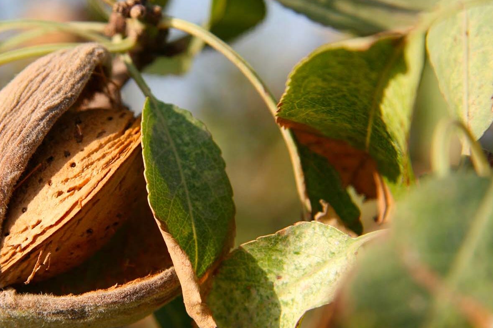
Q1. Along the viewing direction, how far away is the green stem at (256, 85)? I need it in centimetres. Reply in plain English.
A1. 14.9 centimetres.

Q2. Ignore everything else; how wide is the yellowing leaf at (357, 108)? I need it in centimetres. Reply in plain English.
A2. About 2.0 centimetres, judging by the image.

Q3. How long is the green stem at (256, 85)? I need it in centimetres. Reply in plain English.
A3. 3.6 centimetres or so.

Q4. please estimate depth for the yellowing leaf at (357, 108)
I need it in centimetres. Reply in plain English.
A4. About 14.9 centimetres from the camera.

